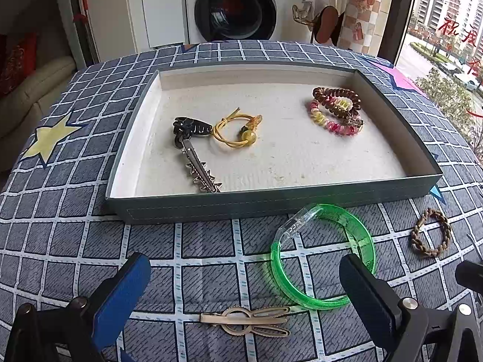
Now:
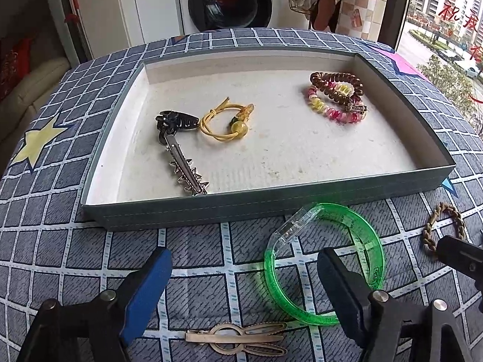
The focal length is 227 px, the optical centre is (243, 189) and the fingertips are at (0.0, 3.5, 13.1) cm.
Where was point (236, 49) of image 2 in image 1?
[244, 62]
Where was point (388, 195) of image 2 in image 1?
[379, 199]
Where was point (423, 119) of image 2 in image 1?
[414, 133]
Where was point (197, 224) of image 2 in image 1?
[211, 220]
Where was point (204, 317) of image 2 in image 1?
[216, 301]
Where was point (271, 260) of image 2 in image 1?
[277, 252]
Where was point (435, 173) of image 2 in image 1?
[423, 181]
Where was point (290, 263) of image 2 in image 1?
[293, 255]
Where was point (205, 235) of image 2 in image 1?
[218, 229]
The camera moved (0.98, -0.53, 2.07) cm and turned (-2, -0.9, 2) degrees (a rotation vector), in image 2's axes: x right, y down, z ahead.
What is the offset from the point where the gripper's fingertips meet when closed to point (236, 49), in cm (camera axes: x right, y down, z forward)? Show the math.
In image 1: (244, 62)
Lens distortion: too large to triangulate
Depth ≈ 23.8 cm
Right of the camera ≈ -0.9 cm
Down from the camera ≈ -17.0 cm
From the fingertips = (right, down, depth) - fingertips = (-0.9, -17.0, 23.8) - (0.0, 3.5, 13.1) = (-0.9, -20.5, 10.7) cm
Between the fingers? no
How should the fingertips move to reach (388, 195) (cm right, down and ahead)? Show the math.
In image 1: (379, 199)
Lens distortion: too large to triangulate
Depth ≈ 14.7 cm
Right of the camera ≈ 11.0 cm
Down from the camera ≈ 0.4 cm
From the fingertips = (right, down, depth) - fingertips = (11.0, 0.4, 14.7) - (0.0, 3.5, 13.1) = (11.0, -3.1, 1.6) cm
Between the fingers? no
